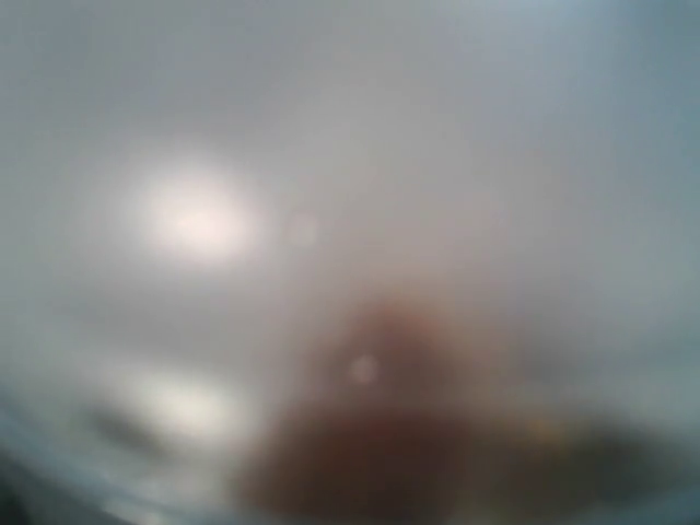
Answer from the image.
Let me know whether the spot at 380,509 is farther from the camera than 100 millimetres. No
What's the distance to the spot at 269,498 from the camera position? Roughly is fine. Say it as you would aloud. Fifty-two millimetres
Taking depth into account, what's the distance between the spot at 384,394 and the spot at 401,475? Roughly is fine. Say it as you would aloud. Ten millimetres
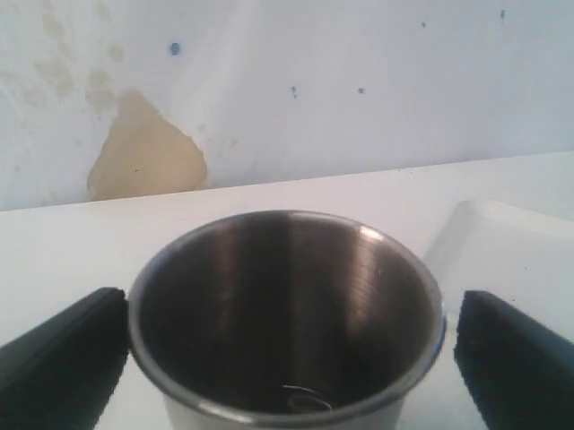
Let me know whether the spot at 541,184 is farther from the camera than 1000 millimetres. No
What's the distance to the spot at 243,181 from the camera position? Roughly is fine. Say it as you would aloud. Four hundred sixty millimetres
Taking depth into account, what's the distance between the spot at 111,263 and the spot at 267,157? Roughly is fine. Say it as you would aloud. One hundred eighty-four millimetres
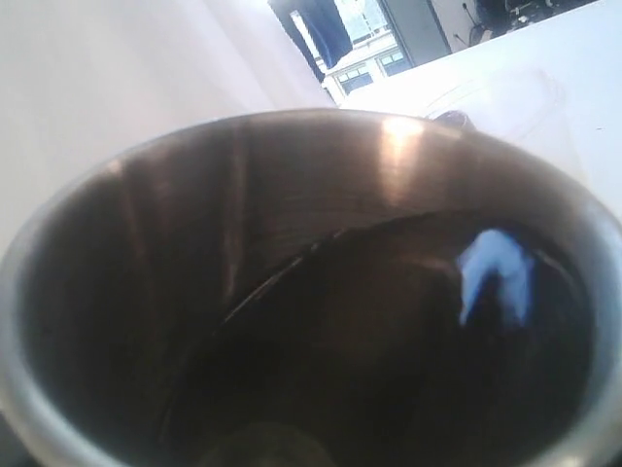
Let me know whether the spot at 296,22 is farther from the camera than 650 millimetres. Yes
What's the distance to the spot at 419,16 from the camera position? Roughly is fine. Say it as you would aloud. Two thousand three hundred sixty-three millimetres
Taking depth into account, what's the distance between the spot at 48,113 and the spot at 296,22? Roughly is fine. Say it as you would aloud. One thousand two hundred fifteen millimetres
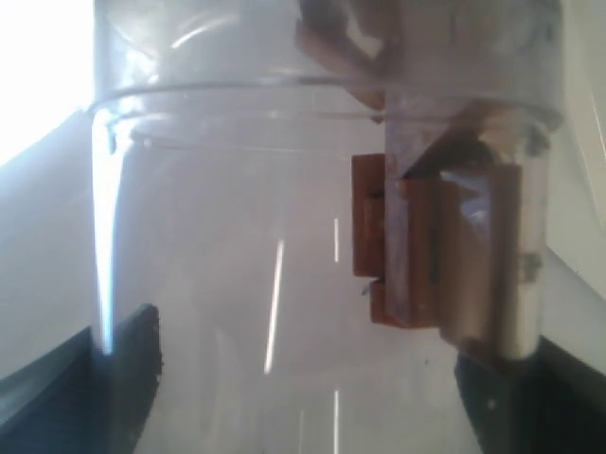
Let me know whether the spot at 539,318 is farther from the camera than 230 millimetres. Yes
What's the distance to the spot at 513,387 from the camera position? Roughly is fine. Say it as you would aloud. Eighty-seven millimetres
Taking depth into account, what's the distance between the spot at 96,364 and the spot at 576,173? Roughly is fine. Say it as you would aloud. Three hundred ninety-one millimetres
